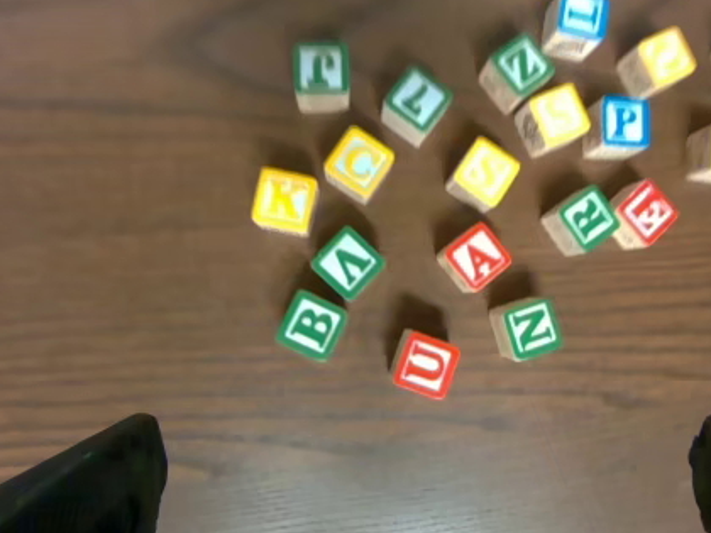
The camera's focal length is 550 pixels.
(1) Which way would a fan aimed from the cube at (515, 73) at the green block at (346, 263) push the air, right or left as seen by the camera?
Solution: Left
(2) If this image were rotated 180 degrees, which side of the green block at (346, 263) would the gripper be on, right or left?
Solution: Left
